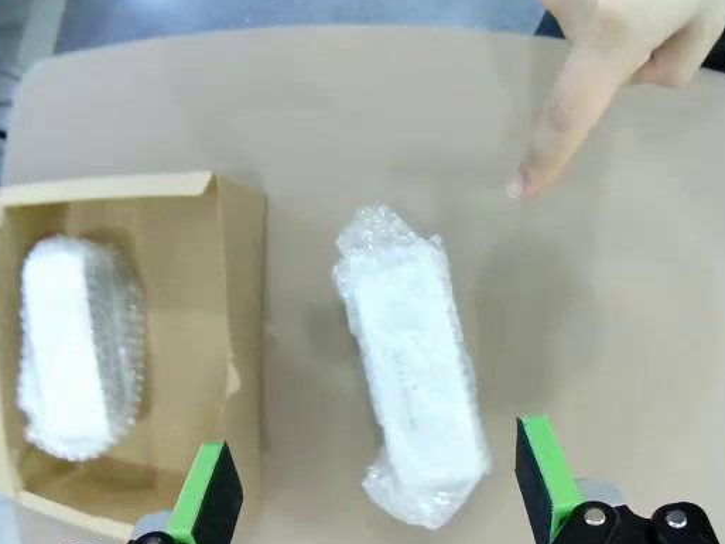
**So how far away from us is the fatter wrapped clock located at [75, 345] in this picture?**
~30.5 cm

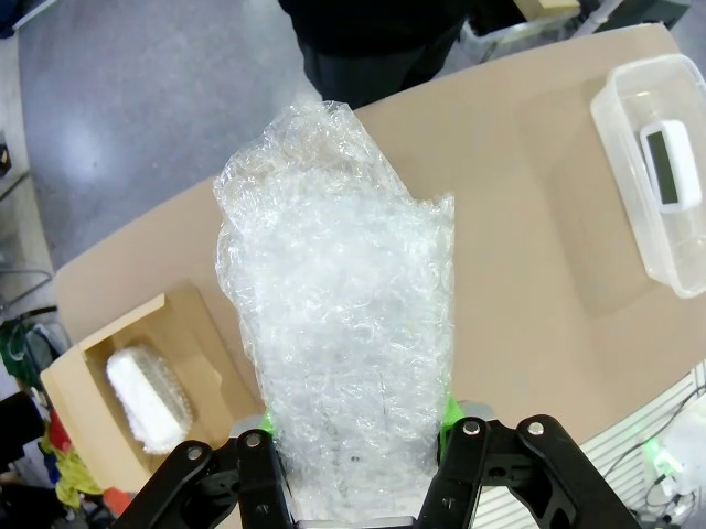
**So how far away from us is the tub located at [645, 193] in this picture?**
~42.2 cm

